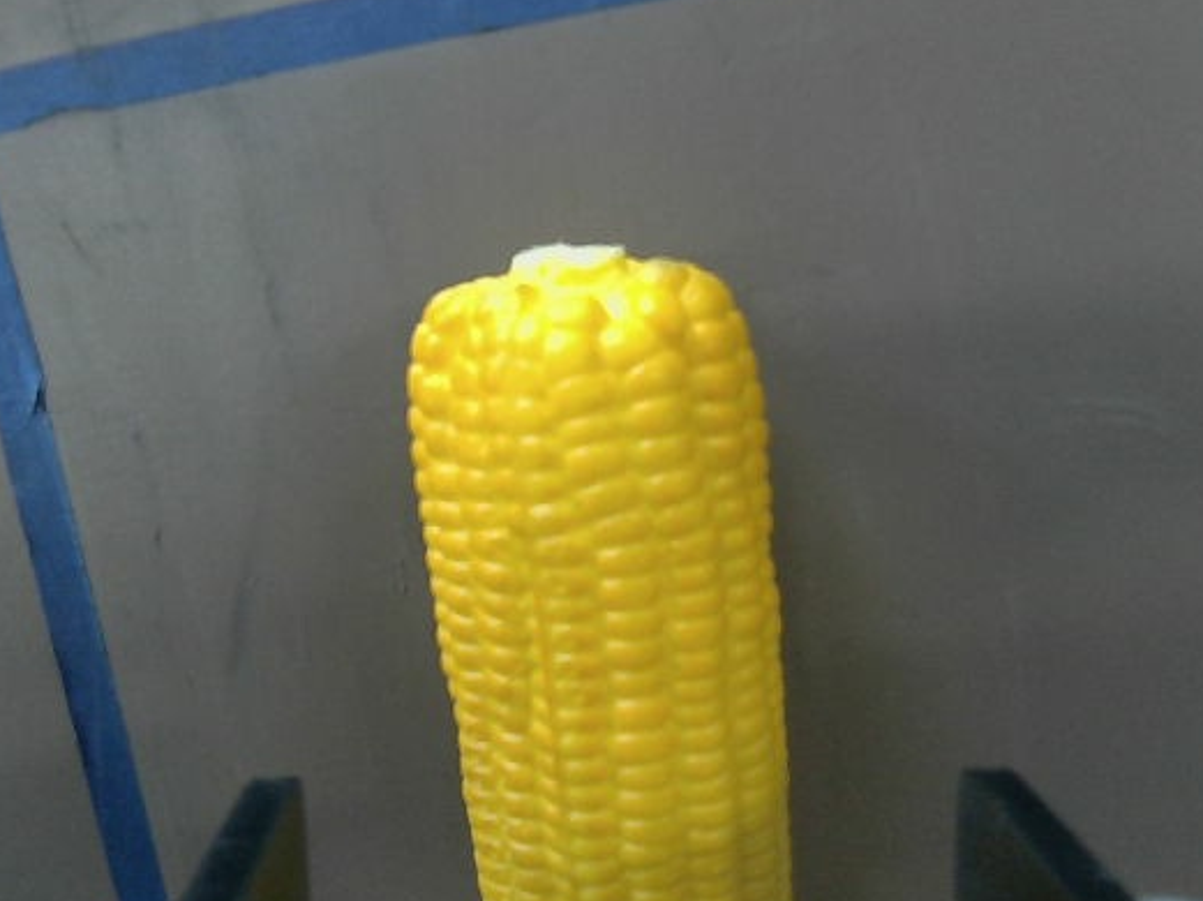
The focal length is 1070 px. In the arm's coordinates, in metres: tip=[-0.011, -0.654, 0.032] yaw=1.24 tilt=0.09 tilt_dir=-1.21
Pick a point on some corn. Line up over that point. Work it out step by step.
Corn: pixel (601, 620)
Spot straight below the gripper: (622, 798)
Error right in the image ≈ -0.003 m
Error up in the image ≈ 0.033 m
Image right, in the arm's axes = (cos(yaw), sin(yaw)) = (cos(1.24), sin(1.24)) = (0.325, 0.946)
Image up, in the arm's axes = (-sin(yaw), cos(yaw)) = (-0.946, 0.325)
Move = error right × image right + error up × image up = -0.003 × (0.325, 0.946) + 0.033 × (-0.946, 0.325) = (-0.032, 0.008) m
Target = tip + move = (-0.011, -0.654) + (-0.032, 0.008) = (-0.043, -0.646) m
Distance to move = √((-0.032)² + 0.008²) = 0.033 m
Already lined up (within 0.02 m)? 0.033 ≥ 0.02, so no
